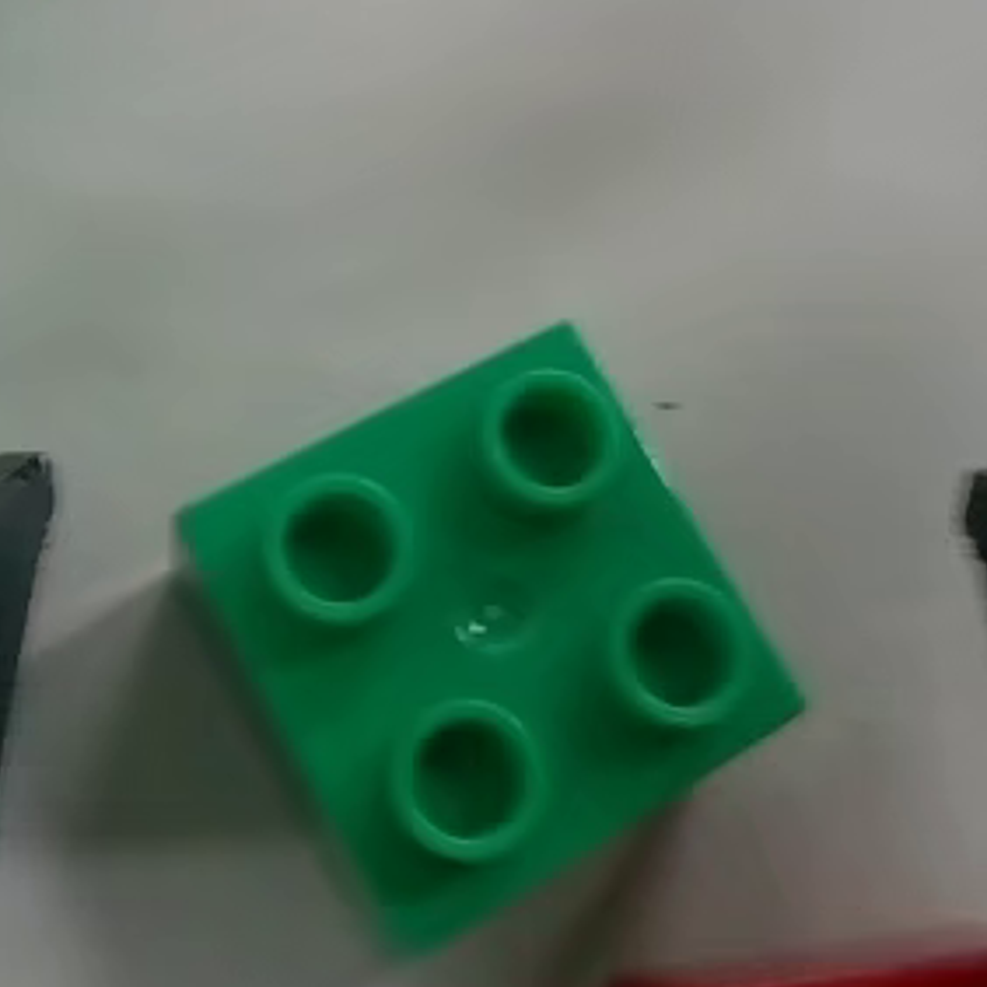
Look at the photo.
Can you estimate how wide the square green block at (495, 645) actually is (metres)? 0.033 metres
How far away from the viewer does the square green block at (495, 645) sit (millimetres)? 94 millimetres
